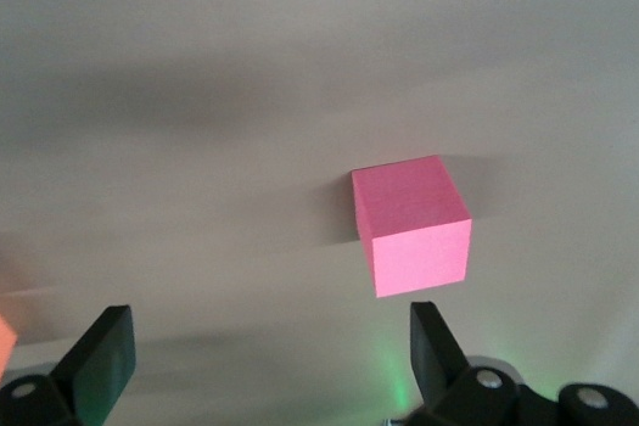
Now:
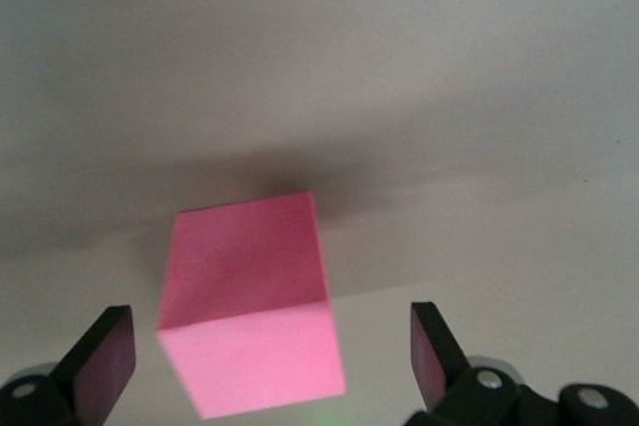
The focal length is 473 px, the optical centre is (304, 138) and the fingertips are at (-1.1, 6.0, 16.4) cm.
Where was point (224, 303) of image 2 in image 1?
[407, 222]
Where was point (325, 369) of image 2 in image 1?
[457, 263]
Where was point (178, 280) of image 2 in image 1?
[370, 211]
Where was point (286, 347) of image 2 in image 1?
[440, 248]
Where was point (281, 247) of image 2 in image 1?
[431, 189]
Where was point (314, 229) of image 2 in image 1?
[449, 178]
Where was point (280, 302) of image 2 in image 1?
[442, 220]
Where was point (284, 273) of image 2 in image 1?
[439, 204]
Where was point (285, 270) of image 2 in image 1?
[439, 202]
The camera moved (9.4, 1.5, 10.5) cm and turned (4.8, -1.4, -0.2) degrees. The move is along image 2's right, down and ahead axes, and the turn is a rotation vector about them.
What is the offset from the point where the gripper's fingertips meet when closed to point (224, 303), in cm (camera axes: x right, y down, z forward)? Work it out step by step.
Same point in image 1: (407, 222)
Lens distortion: small
Without the rotation = (407, 222) rotated by (-4.8, 1.4, 0.2) degrees = (421, 265)
Shift in x = 421 - 224 = 197 px
Pixels from centre = 421 - 304 = 117 px
Depth = (focal length × move right - pixels from centre × move ahead) / shift = (473 × 9.4 - 117 × 10.5) / 197 = (4446.2 - 1228.5) / 197 = 3217.7 / 197 = 16.3 cm
Right of the camera = (x - centre x) × depth / focal length = (224 - 304) × 16.3 / 473 = -2.8 cm
Down from the camera = (y - centre y) × depth / focal length = (303 - 138) × 16.3 / 473 = 5.7 cm
From the fingertips = (right, down, depth) - fingertips = (-2.8, 5.7, 16.3) - (-1.1, 6.0, 16.4) = (-1.7, -0.3, -0.1) cm
Would closing now pinch that exact spot? yes
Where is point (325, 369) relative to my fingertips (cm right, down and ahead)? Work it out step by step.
Same point in image 1: (457, 263)
Lens distortion: small
Without the rotation = (457, 263) rotated by (-4.8, 1.4, 0.2) degrees = (474, 308)
Shift in x = 474 - 325 = 149 px
Pixels from centre = 474 - 304 = 170 px
Depth = (focal length × move right - pixels from centre × move ahead) / shift = (473 × 9.4 - 170 × 10.5) / 149 = (4446.2 - 1785) / 149 = 2661.2 / 149 = 17.9 cm
Right of the camera = (x - centre x) × depth / focal length = (325 - 304) × 17.9 / 473 = 0.8 cm
Down from the camera = (y - centre y) × depth / focal length = (369 - 138) × 17.9 / 473 = 8.7 cm
From the fingertips = (right, down, depth) - fingertips = (0.8, 8.7, 17.9) - (-1.1, 6.0, 16.4) = (1.9, 2.7, 1.5) cm
Would closing now pinch that exact spot? no
